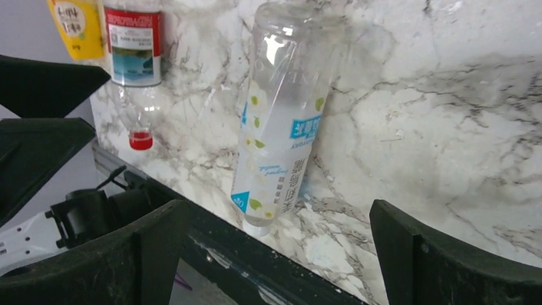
Measured along the approach axis, the fingertips are short of the bottle at (297, 35) by 124 mm.
Right now, the red cap at (141, 140) is 395 mm from the gripper tips.
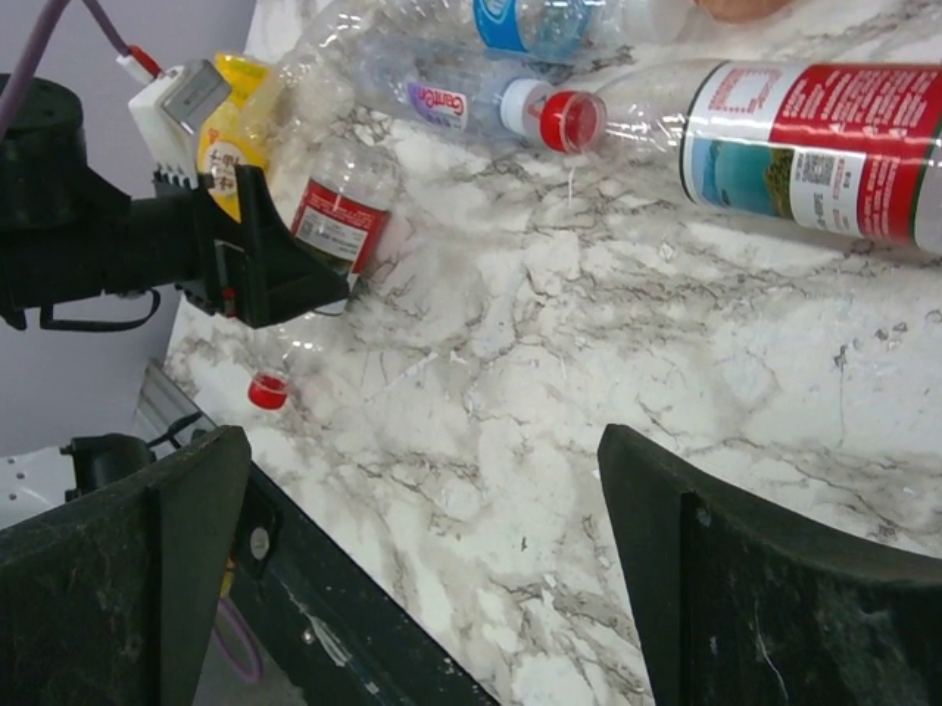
Measured along the approach axis, the fingertips are short of the red cap at (571, 118) by 226 mm.
Right now, the bottle at (910, 155) is 189 mm from the gripper tips.
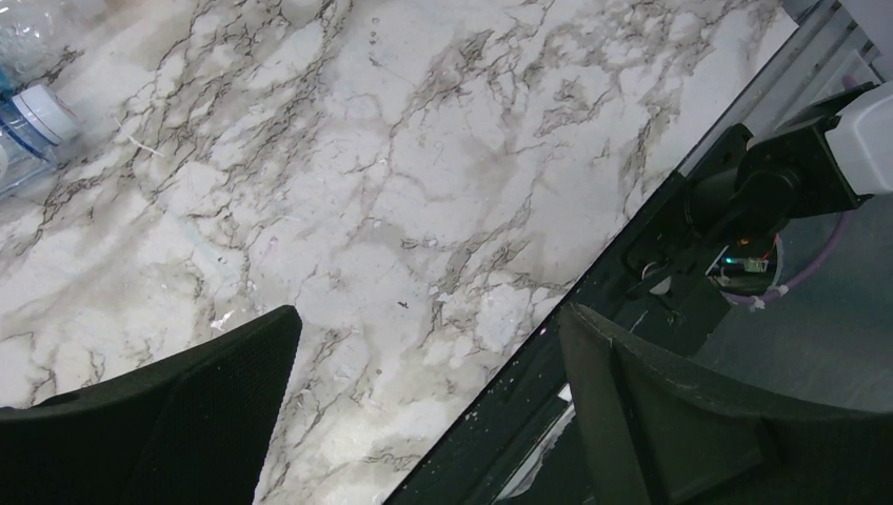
Measured along the approach axis, the fingertips are short of the bottle at (38, 121) by 153 mm.
